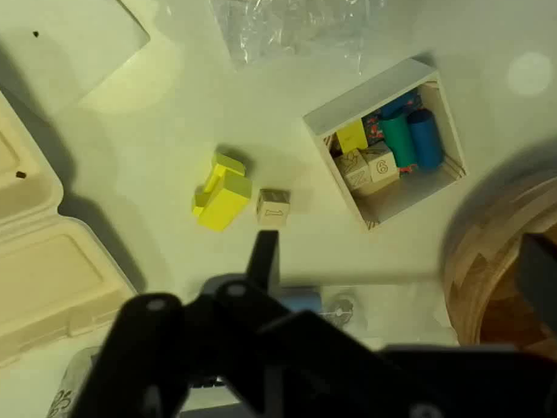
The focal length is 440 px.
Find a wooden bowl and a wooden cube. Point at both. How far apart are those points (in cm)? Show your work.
Wooden bowl: pixel (486, 249), depth ~ 45.4 cm
Wooden cube: pixel (273, 208), depth ~ 48.1 cm
Gap across the image ~ 22.3 cm
Depth gap = 48.1 - 45.4 = 2.7 cm
Total distance = sqrt(gap across the image**2 + depth gap**2) = sqrt(22.3**2 + 2.7**2) = 22.5 cm
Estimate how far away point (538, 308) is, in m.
0.146
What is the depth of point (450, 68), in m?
0.482
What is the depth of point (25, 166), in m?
0.417
